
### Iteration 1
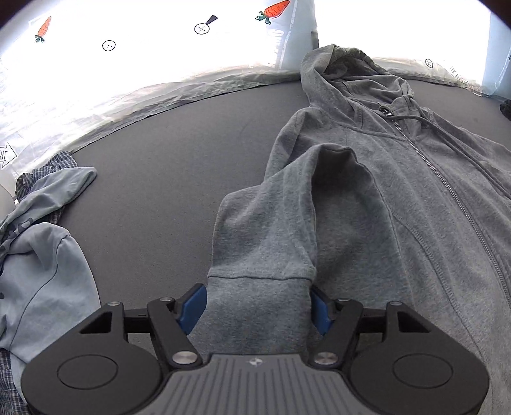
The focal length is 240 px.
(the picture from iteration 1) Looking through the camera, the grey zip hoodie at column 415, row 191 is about 20.4 centimetres away.
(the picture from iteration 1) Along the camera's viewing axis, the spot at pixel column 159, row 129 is 37.4 centimetres out.

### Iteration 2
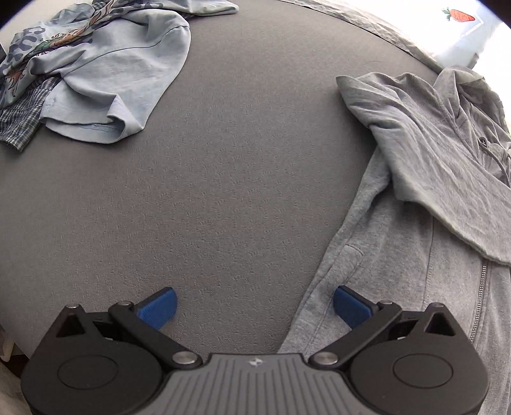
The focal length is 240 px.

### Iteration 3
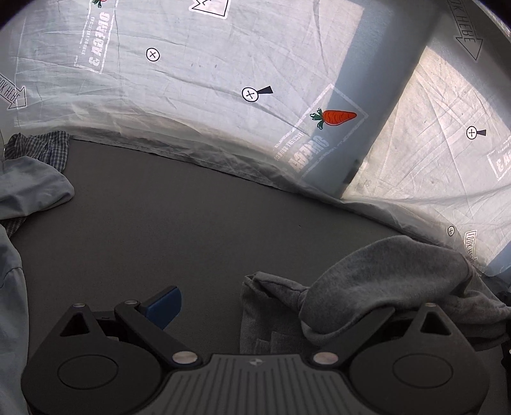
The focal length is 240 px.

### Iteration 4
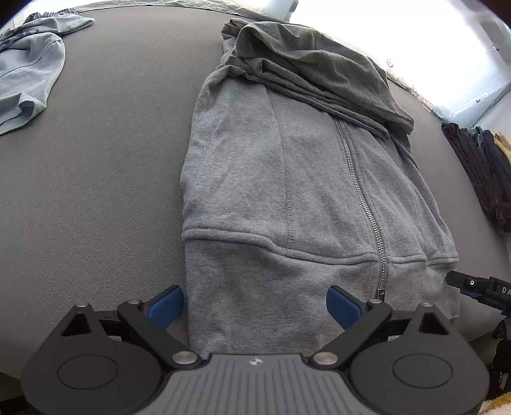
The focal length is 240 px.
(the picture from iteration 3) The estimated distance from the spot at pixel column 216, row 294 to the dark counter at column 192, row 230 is 10.0 centimetres.

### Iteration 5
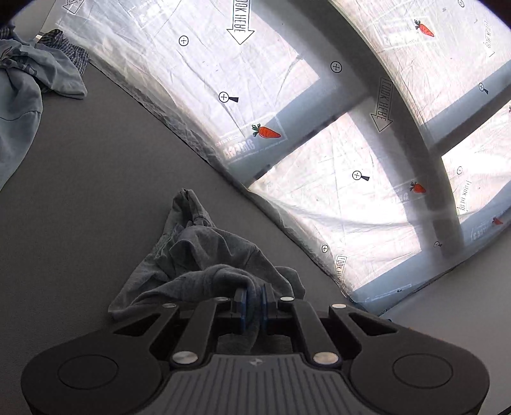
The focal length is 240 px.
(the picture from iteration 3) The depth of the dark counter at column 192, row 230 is 32.3 centimetres.
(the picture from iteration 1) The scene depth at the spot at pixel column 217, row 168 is 27.9 centimetres.
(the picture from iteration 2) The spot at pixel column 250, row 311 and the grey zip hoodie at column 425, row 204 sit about 15.8 centimetres from each other.
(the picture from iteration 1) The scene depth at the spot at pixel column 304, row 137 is 26.0 centimetres.
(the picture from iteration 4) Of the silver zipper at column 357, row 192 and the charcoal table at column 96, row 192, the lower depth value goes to the charcoal table.
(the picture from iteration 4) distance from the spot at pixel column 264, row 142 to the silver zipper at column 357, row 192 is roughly 11.2 centimetres
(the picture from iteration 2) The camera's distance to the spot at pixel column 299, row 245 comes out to 16.5 centimetres.
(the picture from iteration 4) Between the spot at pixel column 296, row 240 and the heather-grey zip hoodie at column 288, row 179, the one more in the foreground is the spot at pixel column 296, row 240.
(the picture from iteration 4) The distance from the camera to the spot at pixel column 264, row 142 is 21.0 centimetres.
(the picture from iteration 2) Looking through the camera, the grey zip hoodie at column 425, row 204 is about 15.6 centimetres away.
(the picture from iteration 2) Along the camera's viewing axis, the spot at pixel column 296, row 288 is 15.5 centimetres out.
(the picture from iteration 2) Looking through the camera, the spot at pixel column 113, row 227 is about 15.9 centimetres away.
